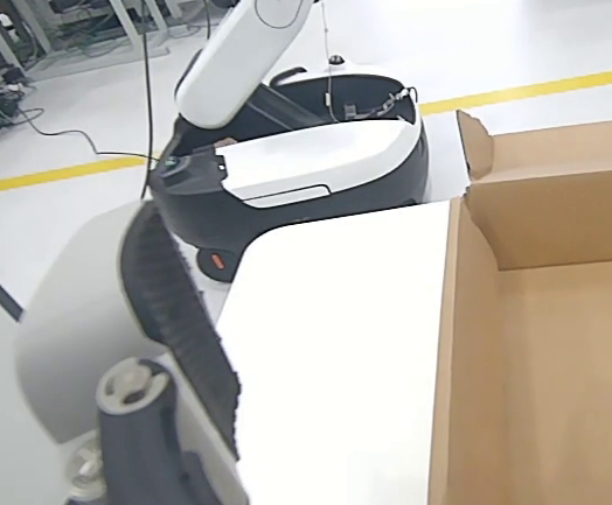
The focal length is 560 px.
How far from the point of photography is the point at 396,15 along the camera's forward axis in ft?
9.052

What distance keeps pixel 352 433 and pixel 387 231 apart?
0.573ft

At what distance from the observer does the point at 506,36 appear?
2276mm

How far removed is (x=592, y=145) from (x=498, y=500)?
40.4cm

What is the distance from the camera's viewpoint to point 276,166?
4.511ft

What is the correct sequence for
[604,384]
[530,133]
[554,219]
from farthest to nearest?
[530,133] > [554,219] > [604,384]

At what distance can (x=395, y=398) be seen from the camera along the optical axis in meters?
0.338

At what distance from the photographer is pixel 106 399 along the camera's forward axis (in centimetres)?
8.6

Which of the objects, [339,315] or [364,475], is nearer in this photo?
[364,475]

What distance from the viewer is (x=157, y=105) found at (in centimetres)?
276.5

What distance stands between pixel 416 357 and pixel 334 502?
9.8 cm

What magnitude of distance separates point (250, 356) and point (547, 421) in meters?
0.205

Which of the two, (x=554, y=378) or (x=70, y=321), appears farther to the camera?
(x=554, y=378)

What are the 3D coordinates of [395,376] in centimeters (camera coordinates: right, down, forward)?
(5.5, 7.8, 34.9)

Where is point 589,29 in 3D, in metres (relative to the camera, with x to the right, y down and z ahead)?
(1.171, -0.948, 2.124)

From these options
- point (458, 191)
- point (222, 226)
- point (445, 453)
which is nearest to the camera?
point (445, 453)

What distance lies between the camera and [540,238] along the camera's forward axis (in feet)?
1.152

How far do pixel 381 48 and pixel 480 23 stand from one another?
47.6cm

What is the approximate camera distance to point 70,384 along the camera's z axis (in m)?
0.092

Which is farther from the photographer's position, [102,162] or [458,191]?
[102,162]

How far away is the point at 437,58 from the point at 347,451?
2.267 metres

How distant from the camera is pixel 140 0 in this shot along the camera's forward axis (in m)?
3.457

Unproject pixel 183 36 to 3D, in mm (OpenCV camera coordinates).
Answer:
(-690, -1235, 3373)
